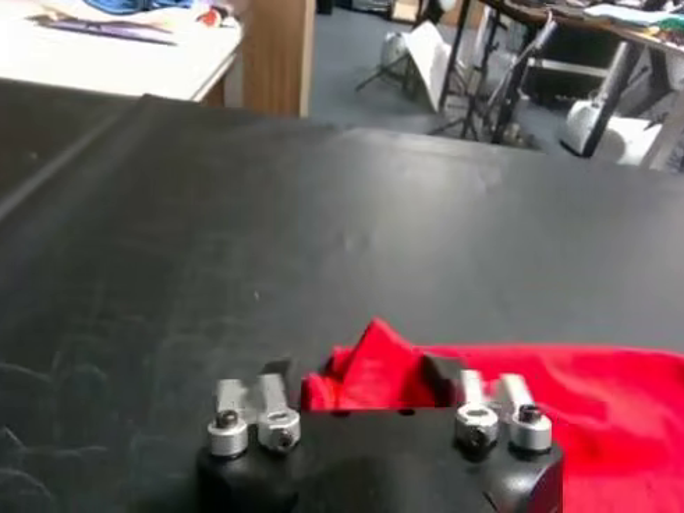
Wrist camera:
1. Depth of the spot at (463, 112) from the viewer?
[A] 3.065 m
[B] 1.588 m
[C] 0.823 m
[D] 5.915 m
[A] 3.065 m
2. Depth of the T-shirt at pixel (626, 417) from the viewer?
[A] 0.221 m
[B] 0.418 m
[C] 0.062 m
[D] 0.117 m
[A] 0.221 m
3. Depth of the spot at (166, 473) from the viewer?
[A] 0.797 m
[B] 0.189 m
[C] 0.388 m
[B] 0.189 m
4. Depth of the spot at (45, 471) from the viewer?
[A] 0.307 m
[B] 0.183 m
[B] 0.183 m
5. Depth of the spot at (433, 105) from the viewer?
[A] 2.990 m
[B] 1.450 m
[A] 2.990 m
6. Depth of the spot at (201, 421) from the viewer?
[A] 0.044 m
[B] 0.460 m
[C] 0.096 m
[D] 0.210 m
[D] 0.210 m
